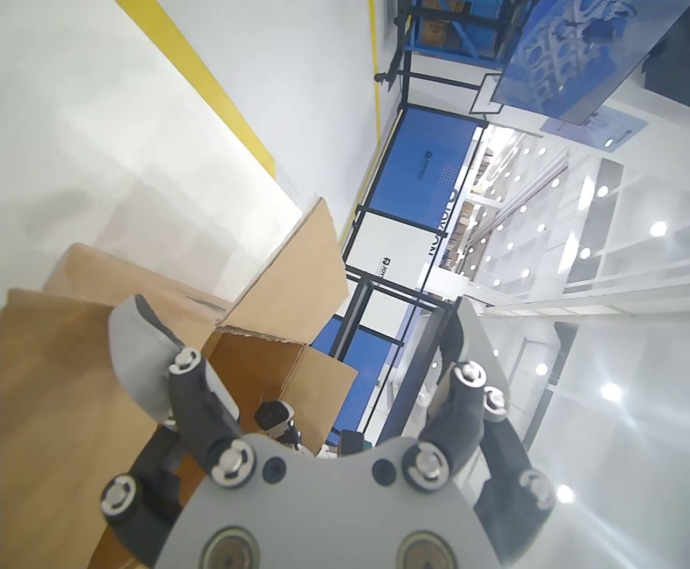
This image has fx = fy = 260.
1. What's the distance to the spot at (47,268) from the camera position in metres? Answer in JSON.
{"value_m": 0.19}
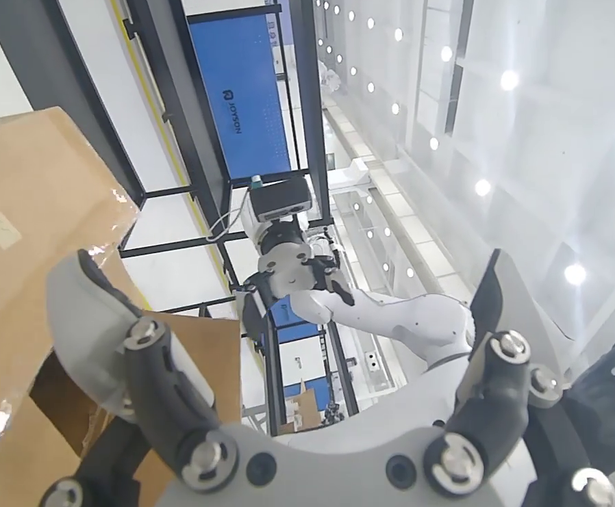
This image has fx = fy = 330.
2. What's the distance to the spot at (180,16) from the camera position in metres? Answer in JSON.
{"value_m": 0.90}
